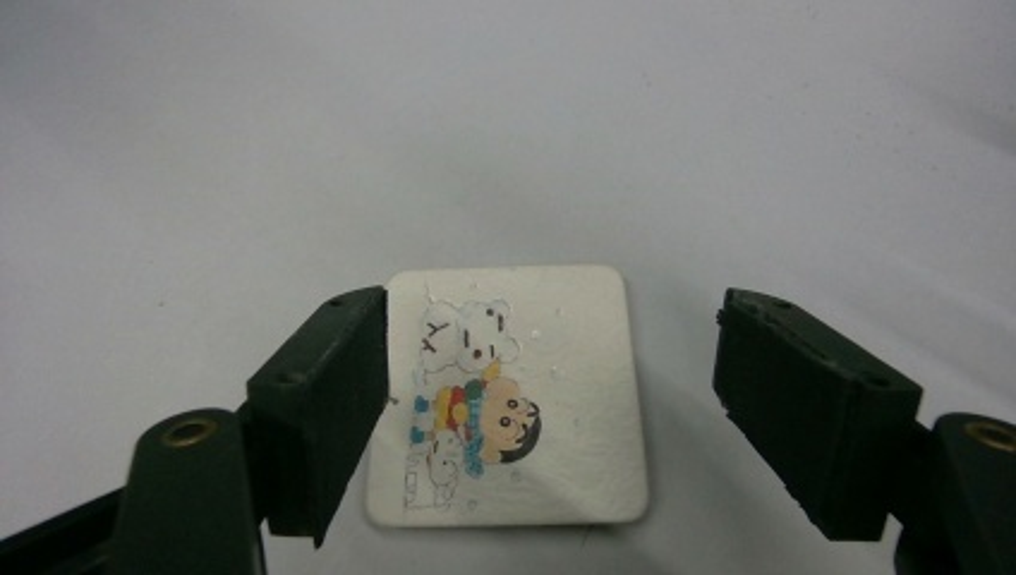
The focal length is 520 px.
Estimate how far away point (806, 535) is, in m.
0.106
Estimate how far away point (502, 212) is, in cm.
14.1
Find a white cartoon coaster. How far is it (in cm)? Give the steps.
Pixel: (506, 444)
Endpoints: (501, 270), (507, 524)
Span in pixels = √((507 - 501)² + (524 - 270)²) = 254 px
True span ≈ 5.6 cm
Distance from the camera = focal length · true span / span in pixels = 520 · 5.6 / 254 = 11.5 cm
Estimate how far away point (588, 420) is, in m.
0.111
